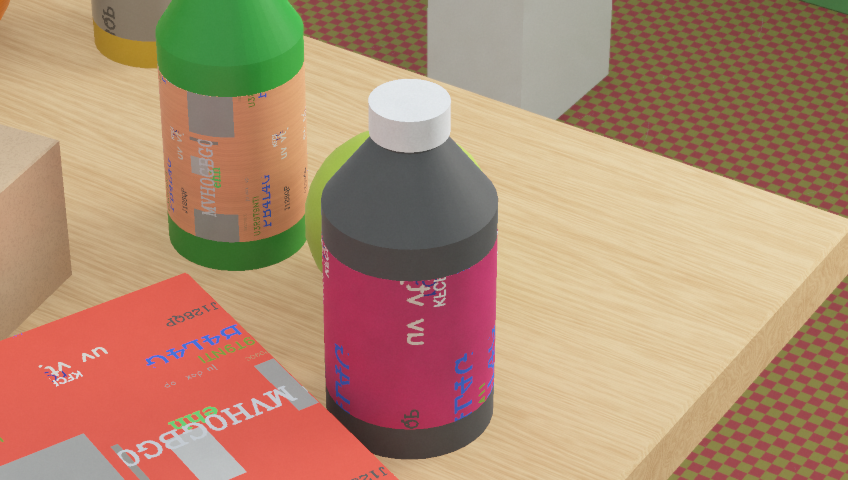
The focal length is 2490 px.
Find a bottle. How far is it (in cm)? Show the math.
Location: (410, 281)
Opposite edges: (409, 79), (409, 459)
Span in pixels = 459 - 79 = 380 px
Physical span ≈ 15.0 cm
Distance from the camera = focal length · physical span / span in pixels = 2490 · 15.0 / 380 = 98.3 cm
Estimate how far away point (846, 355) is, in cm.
245.9
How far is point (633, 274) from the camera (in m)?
1.060
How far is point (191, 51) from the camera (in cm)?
100.7
